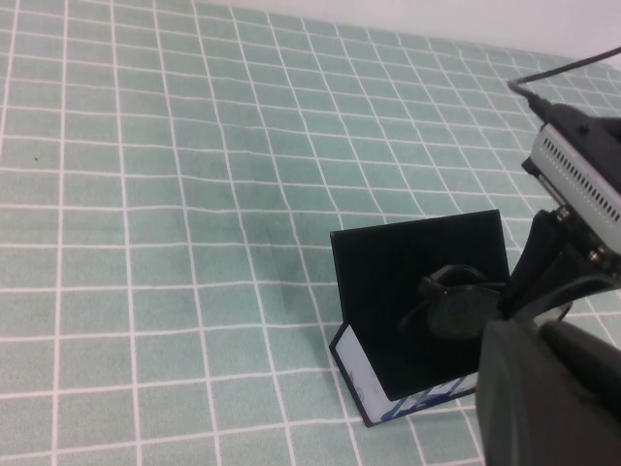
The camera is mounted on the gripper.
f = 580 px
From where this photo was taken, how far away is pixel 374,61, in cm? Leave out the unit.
77.1

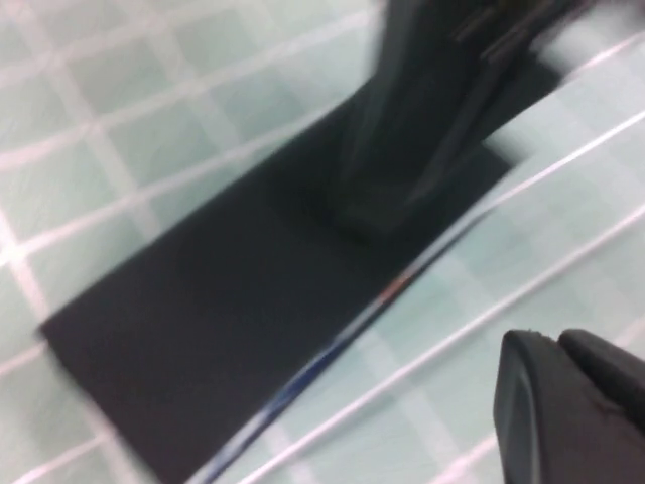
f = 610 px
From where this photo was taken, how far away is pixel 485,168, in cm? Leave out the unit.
25.9

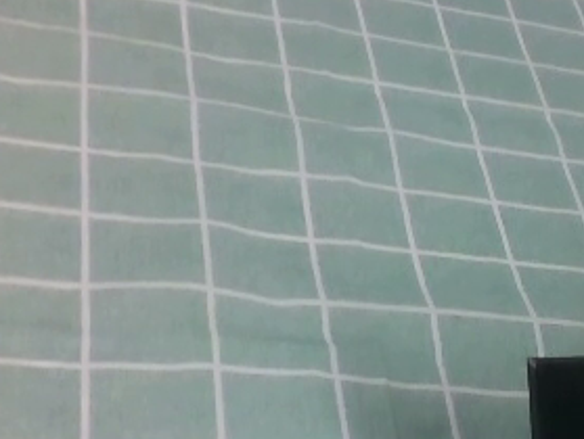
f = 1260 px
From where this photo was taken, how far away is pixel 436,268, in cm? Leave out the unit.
56.2

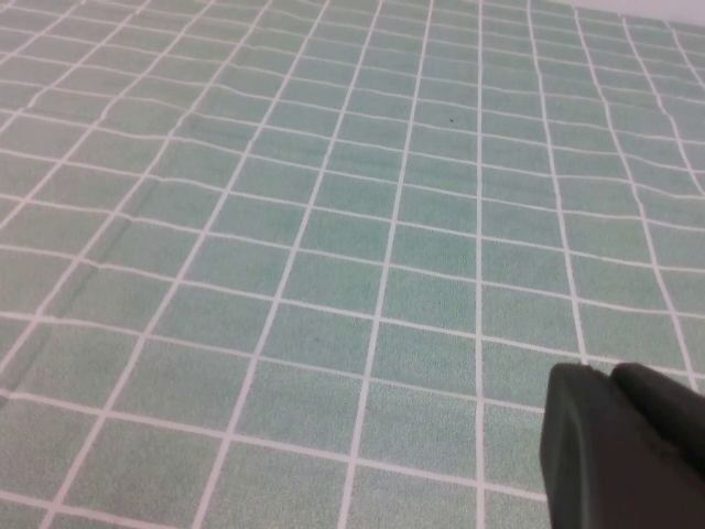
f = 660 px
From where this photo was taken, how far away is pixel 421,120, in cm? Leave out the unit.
47.5

